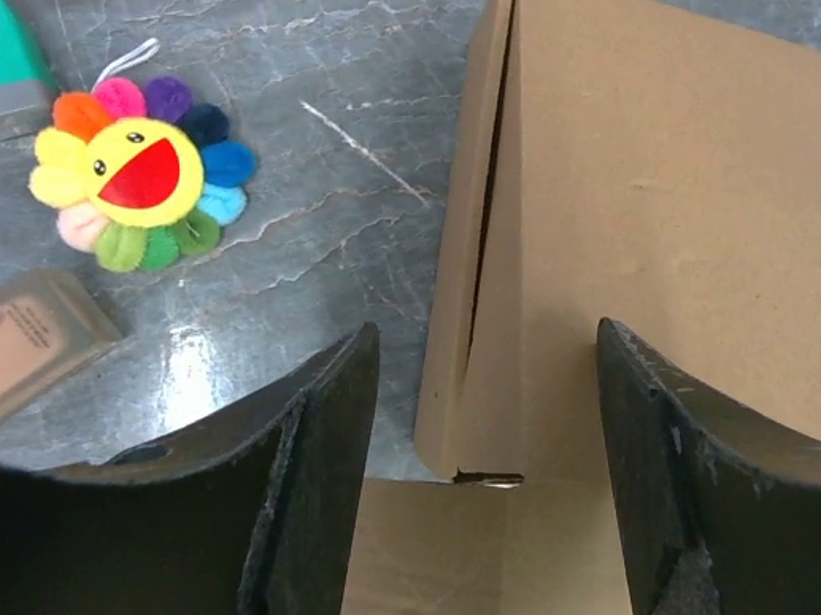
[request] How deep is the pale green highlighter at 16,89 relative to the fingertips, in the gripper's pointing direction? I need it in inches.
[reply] 3.9 in
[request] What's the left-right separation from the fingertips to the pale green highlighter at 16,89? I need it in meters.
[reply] 0.162 m to the left
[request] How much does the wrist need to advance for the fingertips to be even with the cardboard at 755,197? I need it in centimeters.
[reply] 5.4 cm
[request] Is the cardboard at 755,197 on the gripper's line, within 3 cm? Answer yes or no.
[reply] No
